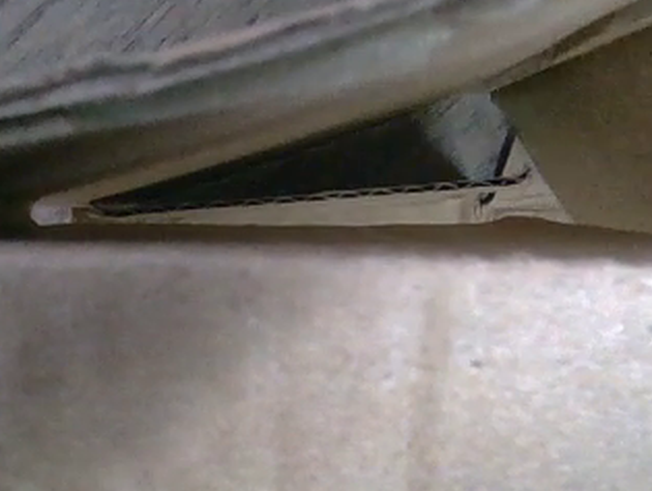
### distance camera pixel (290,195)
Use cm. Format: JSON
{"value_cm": 14.3}

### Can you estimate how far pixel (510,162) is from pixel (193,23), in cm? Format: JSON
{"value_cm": 5.9}

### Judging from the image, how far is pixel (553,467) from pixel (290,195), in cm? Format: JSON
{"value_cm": 10.2}

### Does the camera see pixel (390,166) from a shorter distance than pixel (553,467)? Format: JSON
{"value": false}

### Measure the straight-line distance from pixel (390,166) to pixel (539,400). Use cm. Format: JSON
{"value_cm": 10.3}

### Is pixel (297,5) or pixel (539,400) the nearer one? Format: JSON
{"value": "pixel (539,400)"}

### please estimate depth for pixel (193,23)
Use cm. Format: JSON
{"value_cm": 13.8}

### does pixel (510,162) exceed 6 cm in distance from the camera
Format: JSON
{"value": true}

